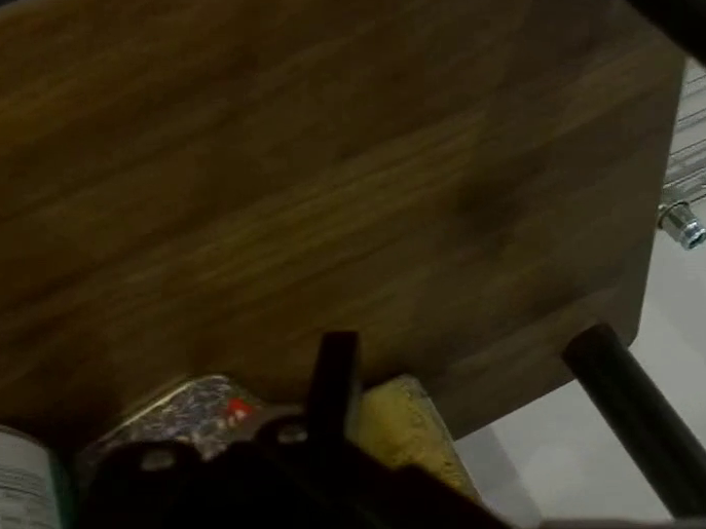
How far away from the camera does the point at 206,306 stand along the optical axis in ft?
0.81

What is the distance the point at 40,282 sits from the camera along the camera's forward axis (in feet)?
0.70

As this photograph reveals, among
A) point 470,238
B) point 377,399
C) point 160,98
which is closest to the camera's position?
point 160,98

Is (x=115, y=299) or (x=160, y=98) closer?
(x=160, y=98)

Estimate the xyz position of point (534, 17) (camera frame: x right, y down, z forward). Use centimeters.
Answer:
(5.2, -7.1, 21.5)

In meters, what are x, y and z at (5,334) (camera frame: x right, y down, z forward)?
(-0.097, 0.020, 0.223)

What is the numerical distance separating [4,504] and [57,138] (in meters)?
0.11

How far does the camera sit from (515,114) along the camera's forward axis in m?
0.24

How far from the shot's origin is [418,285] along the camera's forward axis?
28.3cm

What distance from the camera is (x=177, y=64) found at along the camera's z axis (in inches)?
7.25

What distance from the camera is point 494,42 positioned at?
21.6 centimetres

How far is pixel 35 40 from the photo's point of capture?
0.17 m

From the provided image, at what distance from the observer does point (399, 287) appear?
27.9 cm

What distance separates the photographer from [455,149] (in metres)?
0.24

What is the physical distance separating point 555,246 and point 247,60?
15.9 cm

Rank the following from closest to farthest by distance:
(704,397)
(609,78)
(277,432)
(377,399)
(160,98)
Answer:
(277,432) → (160,98) → (609,78) → (377,399) → (704,397)

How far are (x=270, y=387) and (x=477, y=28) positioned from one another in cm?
15.5

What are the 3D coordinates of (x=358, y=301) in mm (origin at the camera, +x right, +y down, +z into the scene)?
(2, 14, 275)

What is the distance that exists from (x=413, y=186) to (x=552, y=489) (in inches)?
12.33

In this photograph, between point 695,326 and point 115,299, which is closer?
point 115,299

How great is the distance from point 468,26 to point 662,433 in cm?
21.8

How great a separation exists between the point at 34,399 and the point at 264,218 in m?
0.09

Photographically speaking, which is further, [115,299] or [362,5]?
[115,299]
